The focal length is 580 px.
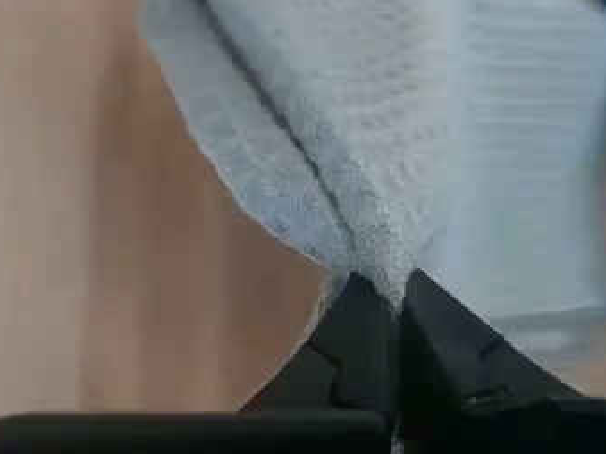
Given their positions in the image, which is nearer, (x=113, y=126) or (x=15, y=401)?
(x=15, y=401)

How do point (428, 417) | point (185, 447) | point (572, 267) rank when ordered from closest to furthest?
point (185, 447), point (428, 417), point (572, 267)

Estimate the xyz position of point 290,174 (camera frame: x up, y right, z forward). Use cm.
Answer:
(1.1, -0.2, 12.2)

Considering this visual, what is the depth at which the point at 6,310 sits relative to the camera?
190mm

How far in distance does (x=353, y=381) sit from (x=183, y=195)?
15.4 cm

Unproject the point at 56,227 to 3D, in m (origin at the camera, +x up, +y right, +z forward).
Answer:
(0.000, -0.083, 0.198)

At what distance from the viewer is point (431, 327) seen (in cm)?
7.9

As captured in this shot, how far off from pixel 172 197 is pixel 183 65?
79mm

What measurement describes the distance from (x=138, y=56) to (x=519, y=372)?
0.190m

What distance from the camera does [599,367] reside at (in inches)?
9.22

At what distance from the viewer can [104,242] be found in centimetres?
20.0

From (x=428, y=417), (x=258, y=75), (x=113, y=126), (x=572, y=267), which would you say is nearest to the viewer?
(x=428, y=417)

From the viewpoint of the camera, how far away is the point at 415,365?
77 millimetres

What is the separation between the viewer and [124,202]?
8.03 inches

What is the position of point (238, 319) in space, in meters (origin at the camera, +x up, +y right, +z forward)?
(-0.032, -0.022, 0.205)

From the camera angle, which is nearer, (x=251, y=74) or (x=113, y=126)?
(x=251, y=74)

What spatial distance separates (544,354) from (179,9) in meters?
0.183

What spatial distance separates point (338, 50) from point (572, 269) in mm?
145

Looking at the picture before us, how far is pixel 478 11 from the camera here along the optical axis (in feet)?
0.574

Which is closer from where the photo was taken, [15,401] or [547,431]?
[547,431]

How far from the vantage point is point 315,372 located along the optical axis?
67 millimetres

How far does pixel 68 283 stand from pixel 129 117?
2.44 inches

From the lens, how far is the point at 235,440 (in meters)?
0.036
